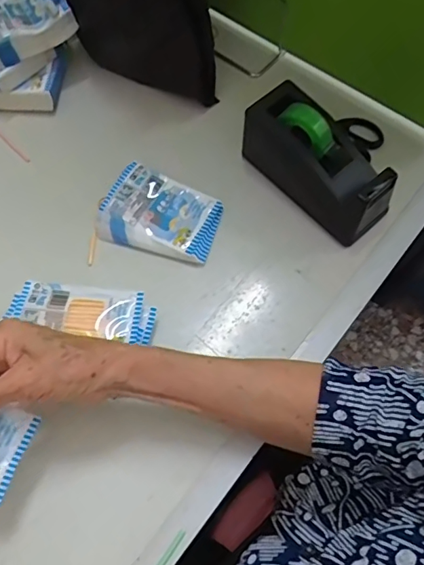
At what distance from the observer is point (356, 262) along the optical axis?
0.49m

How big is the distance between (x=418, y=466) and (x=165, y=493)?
192mm

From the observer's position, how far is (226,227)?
49.7cm

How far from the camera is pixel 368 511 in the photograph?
0.41m

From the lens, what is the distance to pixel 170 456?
1.331 ft

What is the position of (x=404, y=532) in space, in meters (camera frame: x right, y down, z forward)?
(0.126, 0.164, 0.324)

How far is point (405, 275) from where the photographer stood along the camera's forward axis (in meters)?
1.05

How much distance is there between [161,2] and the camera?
18.04 inches

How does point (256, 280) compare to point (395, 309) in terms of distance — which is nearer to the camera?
point (256, 280)

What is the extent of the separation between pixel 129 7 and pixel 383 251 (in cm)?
33.4

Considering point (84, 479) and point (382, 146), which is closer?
point (84, 479)

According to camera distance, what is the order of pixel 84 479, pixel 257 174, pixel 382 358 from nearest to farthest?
pixel 84 479 < pixel 257 174 < pixel 382 358

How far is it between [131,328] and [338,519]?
23.5 cm

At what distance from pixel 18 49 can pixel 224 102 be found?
218 millimetres

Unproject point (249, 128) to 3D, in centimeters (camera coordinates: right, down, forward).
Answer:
(3.6, -14.8, 48.2)

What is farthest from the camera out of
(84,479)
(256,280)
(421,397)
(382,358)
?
(382,358)

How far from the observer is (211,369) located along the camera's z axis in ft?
1.19

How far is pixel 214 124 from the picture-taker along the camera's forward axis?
0.55 metres

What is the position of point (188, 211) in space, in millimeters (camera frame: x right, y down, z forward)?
(-22, -69, 492)

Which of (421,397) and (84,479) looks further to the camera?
(84,479)

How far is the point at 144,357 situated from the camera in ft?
1.16

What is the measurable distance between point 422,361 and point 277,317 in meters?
0.76

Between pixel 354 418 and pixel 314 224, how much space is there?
20.8cm
